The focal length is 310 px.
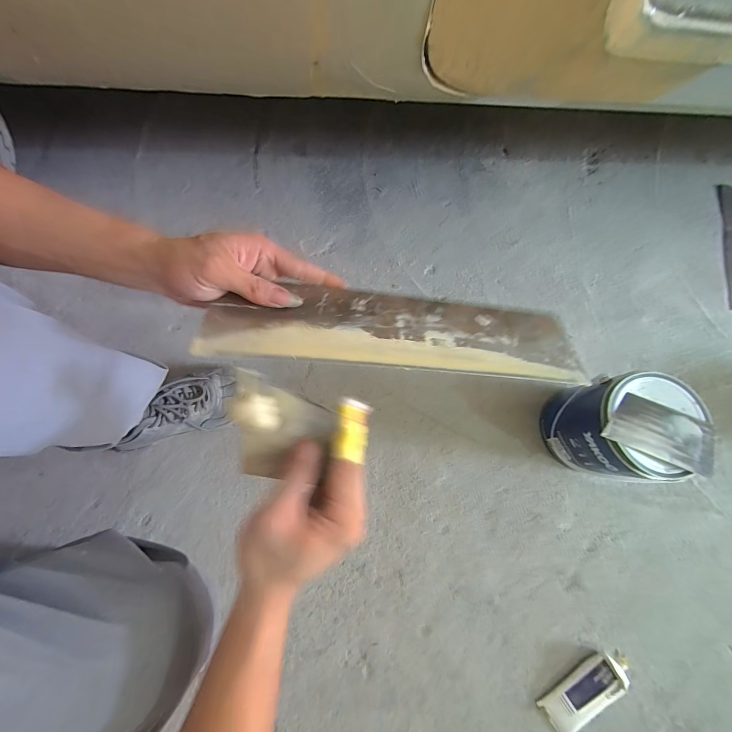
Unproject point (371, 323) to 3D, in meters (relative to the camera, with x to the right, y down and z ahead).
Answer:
(0.005, -0.038, 0.276)

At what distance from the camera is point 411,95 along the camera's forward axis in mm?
398

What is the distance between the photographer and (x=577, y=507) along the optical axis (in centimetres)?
54.2

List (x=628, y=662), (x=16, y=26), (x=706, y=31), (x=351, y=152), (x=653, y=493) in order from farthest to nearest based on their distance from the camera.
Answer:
(x=351, y=152) > (x=653, y=493) > (x=628, y=662) > (x=706, y=31) > (x=16, y=26)

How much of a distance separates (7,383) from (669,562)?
0.875 metres

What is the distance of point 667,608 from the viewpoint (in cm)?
50.2

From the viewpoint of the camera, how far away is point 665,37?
1.015 feet

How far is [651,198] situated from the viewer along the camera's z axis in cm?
70.9

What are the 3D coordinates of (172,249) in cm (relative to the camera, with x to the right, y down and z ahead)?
(-14.9, -9.0, 24.3)

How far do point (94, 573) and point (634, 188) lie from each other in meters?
1.110

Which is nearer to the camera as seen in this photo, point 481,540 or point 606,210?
point 481,540

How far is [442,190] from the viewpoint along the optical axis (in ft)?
2.221

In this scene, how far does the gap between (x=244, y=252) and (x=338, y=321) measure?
0.095 meters

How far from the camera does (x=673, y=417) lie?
426 mm

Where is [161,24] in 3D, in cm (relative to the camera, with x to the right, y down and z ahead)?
(-18.9, -31.5, 29.0)

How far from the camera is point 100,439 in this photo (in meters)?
0.320

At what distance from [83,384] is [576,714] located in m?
0.759

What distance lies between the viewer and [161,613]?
0.246 metres

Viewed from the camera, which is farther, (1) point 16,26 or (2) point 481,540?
(2) point 481,540

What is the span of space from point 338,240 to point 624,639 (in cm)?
84.1

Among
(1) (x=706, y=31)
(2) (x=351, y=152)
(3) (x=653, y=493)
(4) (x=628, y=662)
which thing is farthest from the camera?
(2) (x=351, y=152)

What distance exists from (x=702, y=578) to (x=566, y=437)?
323mm

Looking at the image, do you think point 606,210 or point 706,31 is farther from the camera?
point 606,210
